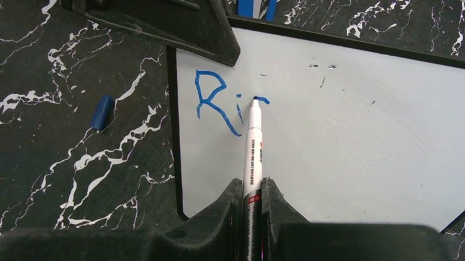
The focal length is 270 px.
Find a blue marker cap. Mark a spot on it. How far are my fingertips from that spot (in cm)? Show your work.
Where the fingertips would meet: at (252, 185), depth ~ 14.9 cm
Blue marker cap: at (101, 112), depth ~ 30.8 cm
Forward = object depth - fingertip depth = 30.8 - 14.9 = 15.9 cm
Right of the fingertips ~ -18.0 cm
Down from the fingertips ~ -6.4 cm
Straight-line distance = sqrt(forward**2 + right**2 + down**2) = sqrt(15.9**2 + (-18.0)**2 + (-6.4)**2) = 24.9 cm
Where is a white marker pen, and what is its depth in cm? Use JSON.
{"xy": [253, 151], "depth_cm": 15.5}
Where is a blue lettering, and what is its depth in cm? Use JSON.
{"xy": [210, 101], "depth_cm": 19.0}
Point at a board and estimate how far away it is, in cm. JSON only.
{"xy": [376, 138], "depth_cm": 21.4}
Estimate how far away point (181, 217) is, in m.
0.28
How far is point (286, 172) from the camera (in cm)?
24.2
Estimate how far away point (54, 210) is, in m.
0.29
